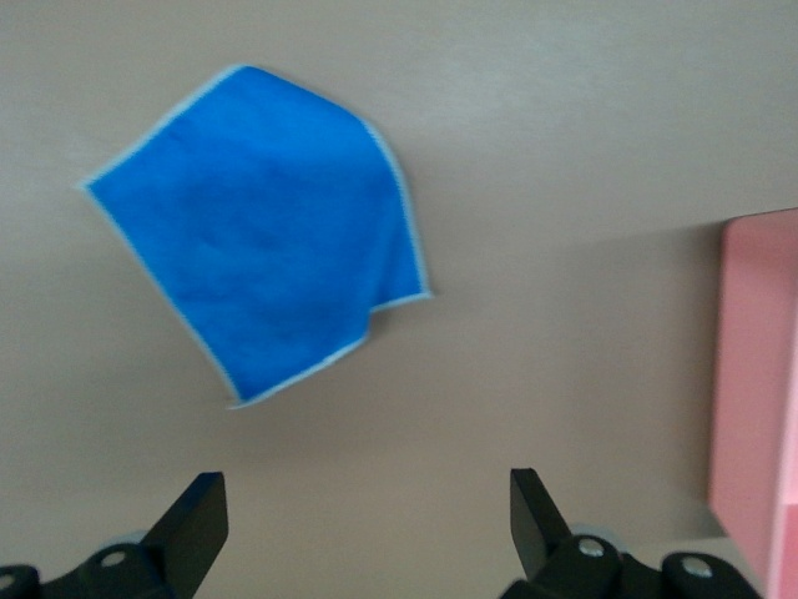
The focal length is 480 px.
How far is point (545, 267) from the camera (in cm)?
41.1
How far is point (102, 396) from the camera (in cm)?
46.4
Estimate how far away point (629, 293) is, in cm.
41.6
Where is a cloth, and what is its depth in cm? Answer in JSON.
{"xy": [268, 243], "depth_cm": 41.0}
